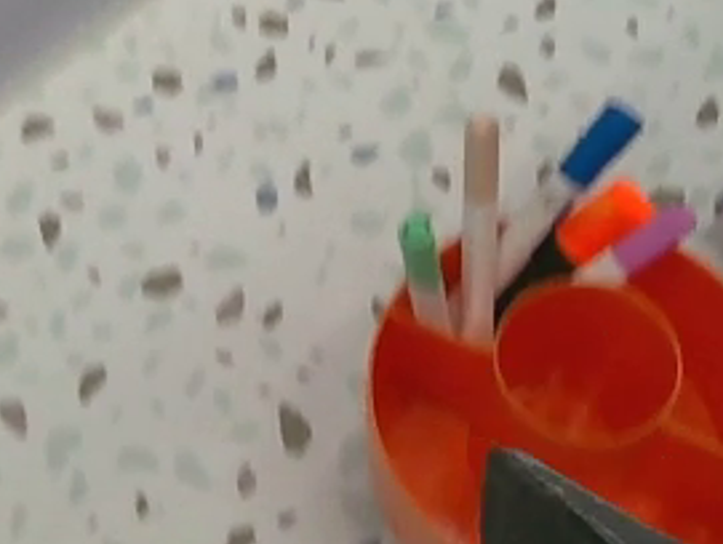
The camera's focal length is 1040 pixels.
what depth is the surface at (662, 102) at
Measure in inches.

About 22.5 in from the camera.

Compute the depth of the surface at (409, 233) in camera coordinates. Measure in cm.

Looks like 35.9 cm.

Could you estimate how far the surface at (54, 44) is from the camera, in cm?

The camera is 59.8 cm from the surface at (54, 44).

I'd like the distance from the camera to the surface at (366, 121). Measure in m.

The camera is 0.565 m from the surface at (366, 121).

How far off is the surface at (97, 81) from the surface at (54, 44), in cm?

Close to 4.4 cm.

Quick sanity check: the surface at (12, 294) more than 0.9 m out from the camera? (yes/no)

No.

